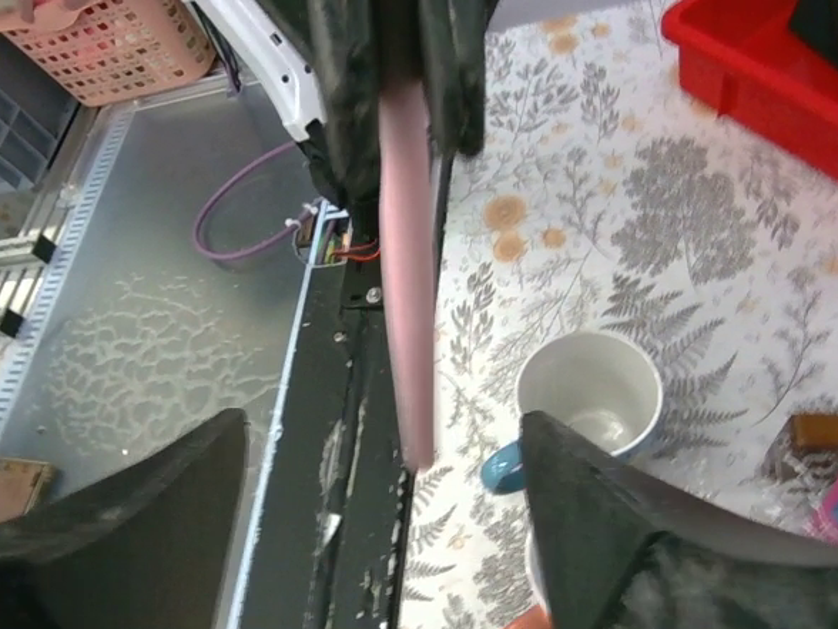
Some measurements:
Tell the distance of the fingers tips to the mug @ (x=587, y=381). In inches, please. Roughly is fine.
The fingertips are 12 inches from the mug @ (x=587, y=381).
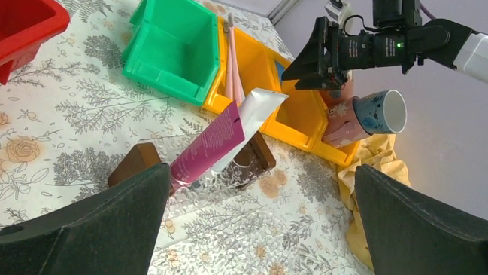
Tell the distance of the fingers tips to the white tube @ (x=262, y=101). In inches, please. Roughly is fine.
The fingertips are 7 inches from the white tube @ (x=262, y=101).
